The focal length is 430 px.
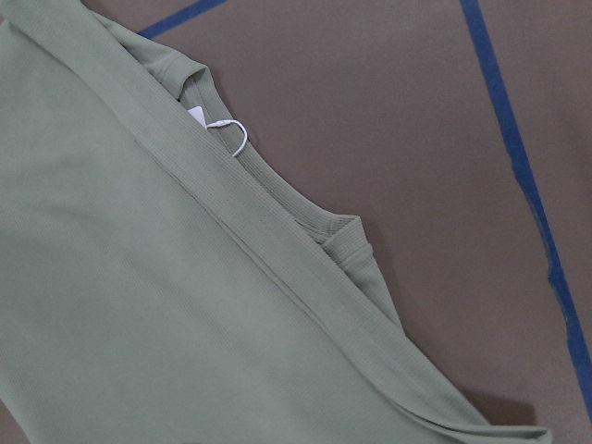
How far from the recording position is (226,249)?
1.034 feet

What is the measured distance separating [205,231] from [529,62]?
0.794 ft

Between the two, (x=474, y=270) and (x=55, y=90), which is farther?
(x=55, y=90)

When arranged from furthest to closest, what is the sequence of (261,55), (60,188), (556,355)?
(60,188) → (261,55) → (556,355)

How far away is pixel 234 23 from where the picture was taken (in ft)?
1.030

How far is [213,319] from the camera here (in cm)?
31.6

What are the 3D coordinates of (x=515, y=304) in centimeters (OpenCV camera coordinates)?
(13.5, 5.2, 26.4)

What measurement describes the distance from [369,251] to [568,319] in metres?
0.125

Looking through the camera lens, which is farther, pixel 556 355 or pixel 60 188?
pixel 60 188

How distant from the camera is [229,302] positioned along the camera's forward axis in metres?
0.313

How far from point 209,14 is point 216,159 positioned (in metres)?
0.110

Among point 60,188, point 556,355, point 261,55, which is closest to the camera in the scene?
point 556,355

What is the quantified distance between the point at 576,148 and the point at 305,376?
0.225 meters

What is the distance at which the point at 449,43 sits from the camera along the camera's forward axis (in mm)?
273

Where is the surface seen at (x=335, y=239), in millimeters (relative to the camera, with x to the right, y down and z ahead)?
(26, 13, 295)

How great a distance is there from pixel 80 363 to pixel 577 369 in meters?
0.357

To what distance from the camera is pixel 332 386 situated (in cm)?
29.3

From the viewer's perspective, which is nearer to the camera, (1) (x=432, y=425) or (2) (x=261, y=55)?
(1) (x=432, y=425)

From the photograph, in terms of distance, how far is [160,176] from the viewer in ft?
1.076

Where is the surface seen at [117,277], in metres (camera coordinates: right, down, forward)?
(-0.142, 0.046, 0.340)

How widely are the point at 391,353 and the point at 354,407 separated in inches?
1.81

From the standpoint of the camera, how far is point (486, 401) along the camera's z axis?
10.61 inches

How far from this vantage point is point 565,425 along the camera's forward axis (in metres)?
0.257
